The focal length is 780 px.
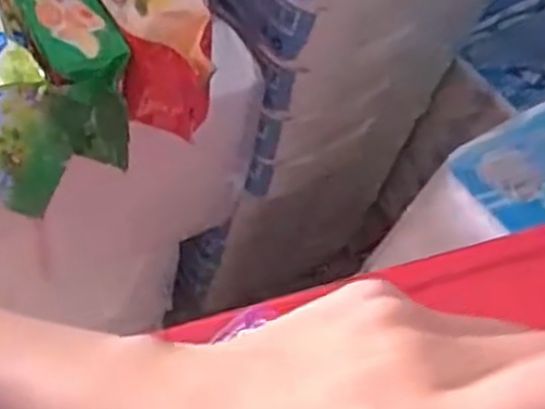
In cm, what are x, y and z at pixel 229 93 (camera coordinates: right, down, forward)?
(-4.4, -10.8, 76.7)

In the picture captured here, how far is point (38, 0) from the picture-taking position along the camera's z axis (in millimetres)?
628

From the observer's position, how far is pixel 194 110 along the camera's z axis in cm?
67.6

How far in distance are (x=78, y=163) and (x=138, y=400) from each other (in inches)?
24.90

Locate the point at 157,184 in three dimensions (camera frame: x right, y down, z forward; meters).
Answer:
(-0.126, -0.021, 0.851)

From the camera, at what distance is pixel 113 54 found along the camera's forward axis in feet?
2.02

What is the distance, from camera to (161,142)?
816 mm

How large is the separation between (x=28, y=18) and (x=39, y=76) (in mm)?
82

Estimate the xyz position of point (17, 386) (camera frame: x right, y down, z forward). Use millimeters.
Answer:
(-81, 59, 242)

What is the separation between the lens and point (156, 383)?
0.22m

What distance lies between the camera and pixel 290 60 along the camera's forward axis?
93.3 centimetres

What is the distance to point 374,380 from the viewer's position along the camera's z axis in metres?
0.18

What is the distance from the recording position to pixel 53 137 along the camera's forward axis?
0.63 meters

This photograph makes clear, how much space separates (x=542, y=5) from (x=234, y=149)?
0.88 metres

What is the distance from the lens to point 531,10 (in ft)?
4.90
